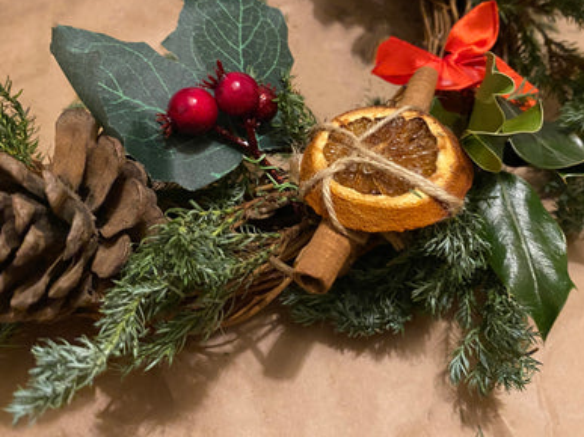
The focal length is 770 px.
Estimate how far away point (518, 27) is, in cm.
35.7
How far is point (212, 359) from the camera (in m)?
0.282
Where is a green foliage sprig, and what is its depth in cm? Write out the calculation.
Position in the image: (156, 302)
Edges: (14, 416), (249, 226)
Size in pixels = √((249 - 14)² + (416 - 226)²) = 302 px
True size ≈ 9.3 cm
Distance = focal length · true size / size in pixels = 770 · 9.3 / 302 = 23.7 cm
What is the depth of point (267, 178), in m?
0.283
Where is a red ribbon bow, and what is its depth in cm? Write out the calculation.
Position in the image: (456, 56)
Edges: (374, 65), (492, 45)
Size in pixels = √((492 - 374)² + (65 - 45)²) = 120 px
True size ≈ 4.8 cm
Distance = focal length · true size / size in pixels = 770 · 4.8 / 120 = 30.8 cm
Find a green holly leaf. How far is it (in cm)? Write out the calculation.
Position in the image: (159, 77)
Edges: (92, 110), (285, 38)
Size in pixels = √((285 - 92)² + (110 - 38)²) = 206 px
True size ≈ 7.0 cm
Distance = focal length · true size / size in pixels = 770 · 7.0 / 206 = 26.2 cm
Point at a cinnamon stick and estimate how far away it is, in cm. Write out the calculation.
Position in the image: (326, 235)
Edges: (305, 290), (432, 70)
Size in pixels = √((432 - 305)² + (290 - 70)²) = 254 px
True size ≈ 7.9 cm
Distance = focal length · true size / size in pixels = 770 · 7.9 / 254 = 23.9 cm
